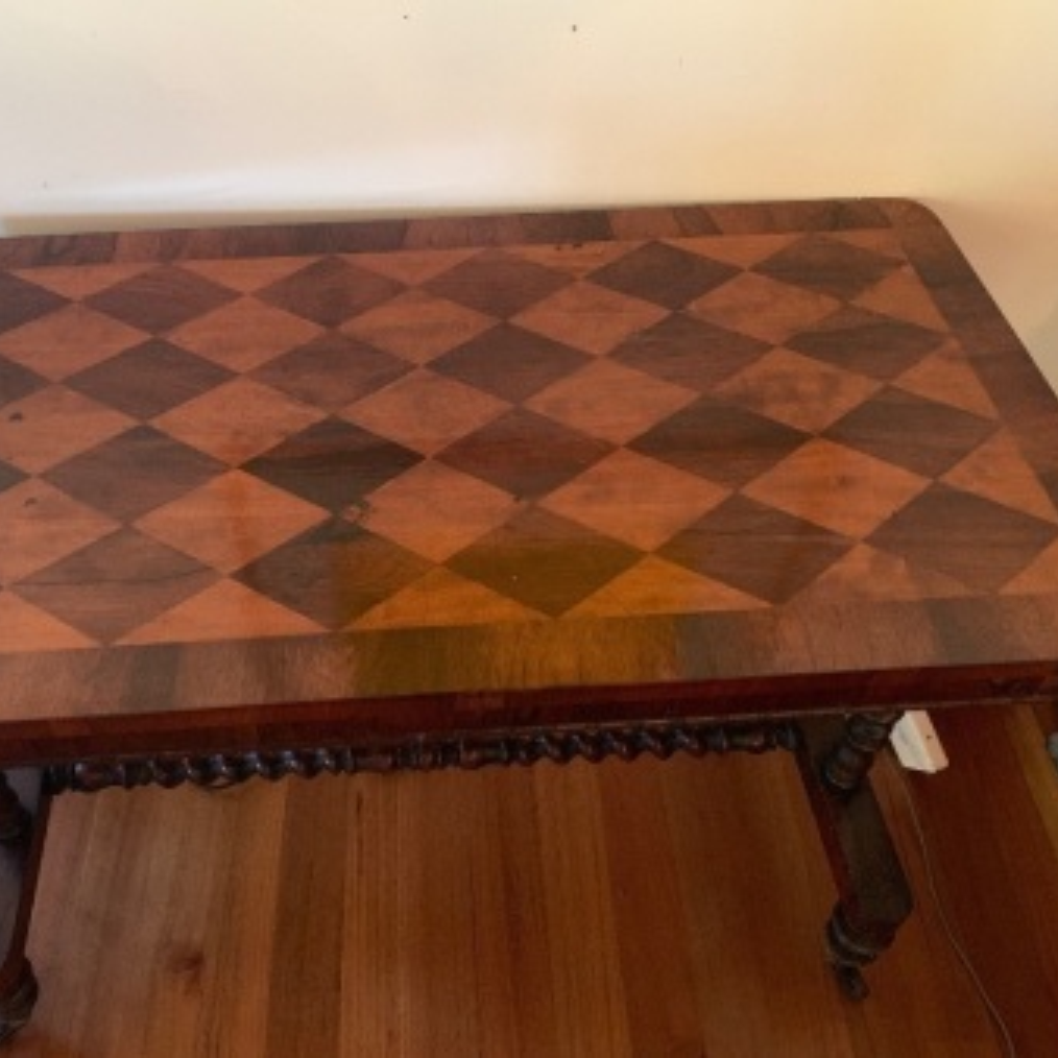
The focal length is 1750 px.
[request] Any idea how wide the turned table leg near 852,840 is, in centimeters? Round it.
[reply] I'd say 7 cm.
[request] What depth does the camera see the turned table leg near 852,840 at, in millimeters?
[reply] Estimated at 1834 mm.
